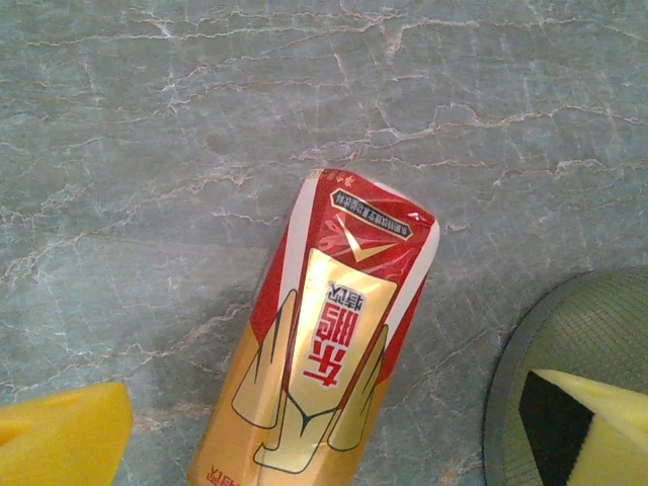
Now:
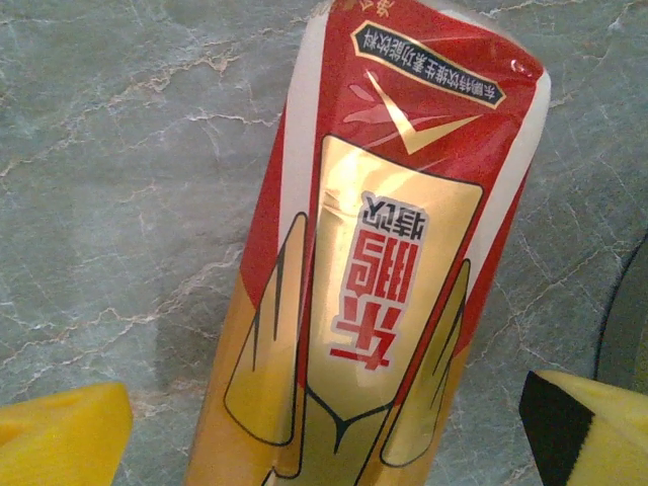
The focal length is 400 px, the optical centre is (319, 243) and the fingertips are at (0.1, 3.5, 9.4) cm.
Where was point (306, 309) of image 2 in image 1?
[291, 345]
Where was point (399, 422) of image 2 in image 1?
[340, 421]
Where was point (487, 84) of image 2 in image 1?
[403, 226]
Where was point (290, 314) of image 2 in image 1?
[281, 348]
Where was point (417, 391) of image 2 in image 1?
[352, 402]
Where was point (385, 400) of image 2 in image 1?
[332, 405]
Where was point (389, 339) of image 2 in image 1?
[338, 368]
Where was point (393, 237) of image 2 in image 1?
[344, 308]
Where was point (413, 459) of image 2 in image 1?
[347, 449]
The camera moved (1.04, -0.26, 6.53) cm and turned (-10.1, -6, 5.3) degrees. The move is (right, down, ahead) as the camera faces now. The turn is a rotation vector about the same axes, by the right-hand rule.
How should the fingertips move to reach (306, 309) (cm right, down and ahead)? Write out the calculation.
In image 1: (291, 345)
Lens distortion: small
With the camera's turn undone = (291, 345) rotated by (10.1, 6, -5.3) degrees = (339, 273)
Parallax in y = 273 - 309 = -36 px
Pixels from centre = 273 - 243 = 30 px
Depth = (focal length × move down - pixels from centre × move ahead) / parallax = (400 × (-0.26) - 30 × 6.53) / (-36) = (-104 - 195.9) / (-36) = -299.9 / (-36) = 8.3 cm
Right of the camera = (x - centre x) × depth / focal length = (306 - 319) × 8.3 / 400 = -0.3 cm
Down from the camera = (y - centre y) × depth / focal length = (309 - 243) × 8.3 / 400 = 1.4 cm
From the fingertips = (right, down, depth) - fingertips = (-0.3, 1.4, 8.3) - (0.1, 3.5, 9.4) = (-0.4, -2.1, -1.1) cm
Would closing now pinch that exact spot? no
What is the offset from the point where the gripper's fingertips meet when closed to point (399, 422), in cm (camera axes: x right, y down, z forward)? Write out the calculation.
In image 1: (340, 421)
Lens distortion: small
With the camera's turn undone = (340, 421) rotated by (10.1, 6, -5.3) degrees = (392, 339)
Parallax in y = 339 - 422 = -83 px
Pixels from centre = 339 - 243 = 96 px
Depth = (focal length × move down - pixels from centre × move ahead) / parallax = (400 × (-0.26) - 96 × 6.53) / (-83) = (-104 - 626.88) / (-83) = -730.88 / (-83) = 8.8 cm
Right of the camera = (x - centre x) × depth / focal length = (399 - 319) × 8.8 / 400 = 1.8 cm
Down from the camera = (y - centre y) × depth / focal length = (422 - 243) × 8.8 / 400 = 3.9 cm
From the fingertips = (right, down, depth) - fingertips = (1.8, 3.9, 8.8) - (0.1, 3.5, 9.4) = (1.7, 0.4, -0.6) cm
Would closing now pinch that exact spot? yes
